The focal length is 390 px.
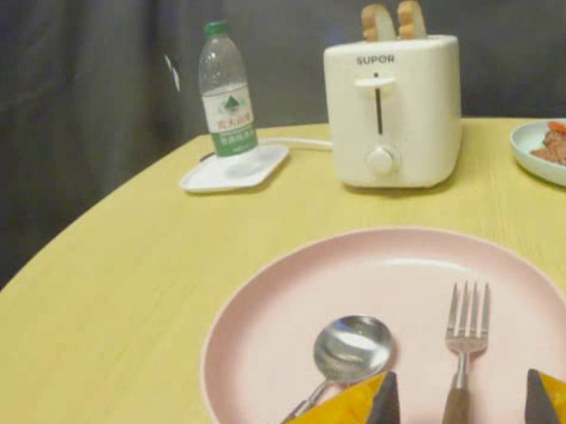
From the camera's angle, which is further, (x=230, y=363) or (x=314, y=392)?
(x=230, y=363)

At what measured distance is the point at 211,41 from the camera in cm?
45.8

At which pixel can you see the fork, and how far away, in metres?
[455,412], 0.139 metres

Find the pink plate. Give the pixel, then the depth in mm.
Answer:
[268, 304], 260 mm

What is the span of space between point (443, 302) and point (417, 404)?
0.272 feet

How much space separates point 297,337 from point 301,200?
22.2 cm

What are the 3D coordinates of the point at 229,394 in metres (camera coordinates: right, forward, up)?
(-0.041, 0.200, -0.112)

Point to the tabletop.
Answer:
(88, 304)

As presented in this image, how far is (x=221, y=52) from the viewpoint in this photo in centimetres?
46.4

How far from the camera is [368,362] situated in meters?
0.20

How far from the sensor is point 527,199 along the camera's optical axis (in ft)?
1.05

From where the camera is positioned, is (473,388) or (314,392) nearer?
(473,388)

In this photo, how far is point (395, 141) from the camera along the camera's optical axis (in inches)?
14.12

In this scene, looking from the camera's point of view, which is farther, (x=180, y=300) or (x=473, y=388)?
(x=180, y=300)

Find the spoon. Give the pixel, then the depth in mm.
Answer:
[345, 352], 204 mm

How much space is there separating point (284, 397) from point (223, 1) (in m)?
0.88

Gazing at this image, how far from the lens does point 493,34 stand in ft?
1.89

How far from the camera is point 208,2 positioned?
786 millimetres

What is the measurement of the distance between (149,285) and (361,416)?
0.29 meters

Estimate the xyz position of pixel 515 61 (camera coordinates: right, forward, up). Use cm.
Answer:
(39.2, 58.0, 33.1)

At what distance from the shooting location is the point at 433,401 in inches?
6.53
